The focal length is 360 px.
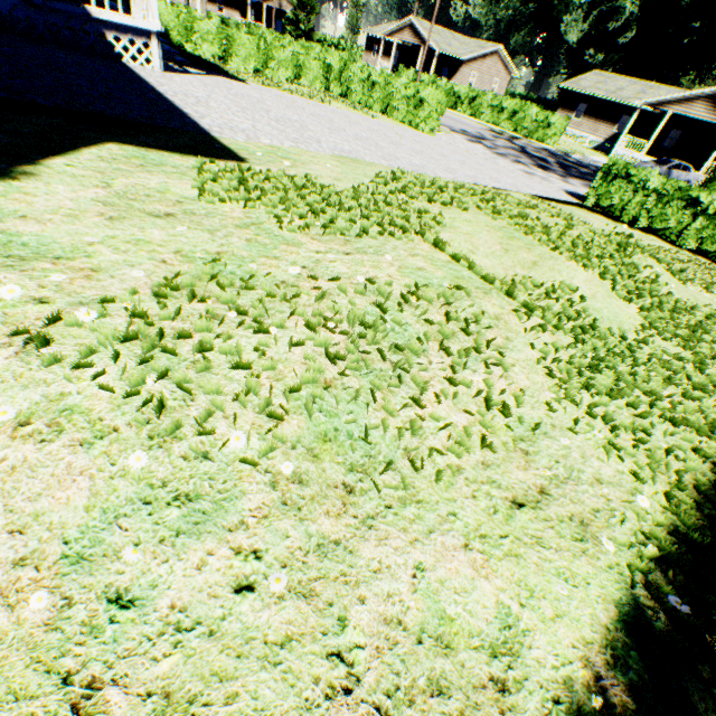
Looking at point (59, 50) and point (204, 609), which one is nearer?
point (204, 609)

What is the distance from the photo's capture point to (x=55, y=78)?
5.52 metres

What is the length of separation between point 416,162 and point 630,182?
30.7ft

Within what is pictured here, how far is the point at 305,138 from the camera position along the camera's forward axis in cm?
788

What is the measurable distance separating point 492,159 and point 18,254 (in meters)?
21.4

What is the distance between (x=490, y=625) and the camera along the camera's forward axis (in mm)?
1621

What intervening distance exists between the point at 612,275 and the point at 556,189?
14.6 meters

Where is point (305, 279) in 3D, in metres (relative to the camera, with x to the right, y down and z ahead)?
(-0.41, -0.62, 2.83)

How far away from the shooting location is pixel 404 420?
90.5 inches

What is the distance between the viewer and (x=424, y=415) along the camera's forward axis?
7.82 ft

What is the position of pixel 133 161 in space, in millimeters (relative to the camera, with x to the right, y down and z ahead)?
(-2406, -2106, 3840)

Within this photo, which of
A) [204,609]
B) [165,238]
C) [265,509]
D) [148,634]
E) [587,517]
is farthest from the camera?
[165,238]

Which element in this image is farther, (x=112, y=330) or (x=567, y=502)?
(x=567, y=502)

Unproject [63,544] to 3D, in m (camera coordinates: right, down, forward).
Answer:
(-1.20, 0.76, 1.46)

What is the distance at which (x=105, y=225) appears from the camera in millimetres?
2779

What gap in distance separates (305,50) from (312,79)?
4.85 metres

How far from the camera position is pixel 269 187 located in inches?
156

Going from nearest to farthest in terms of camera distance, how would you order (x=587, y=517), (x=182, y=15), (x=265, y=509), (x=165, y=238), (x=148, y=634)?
1. (x=148, y=634)
2. (x=265, y=509)
3. (x=587, y=517)
4. (x=165, y=238)
5. (x=182, y=15)

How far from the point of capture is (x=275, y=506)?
1724 millimetres

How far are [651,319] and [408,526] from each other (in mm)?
4755

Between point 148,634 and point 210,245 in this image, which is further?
point 210,245

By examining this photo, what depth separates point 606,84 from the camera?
39.4 meters

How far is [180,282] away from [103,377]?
82 cm
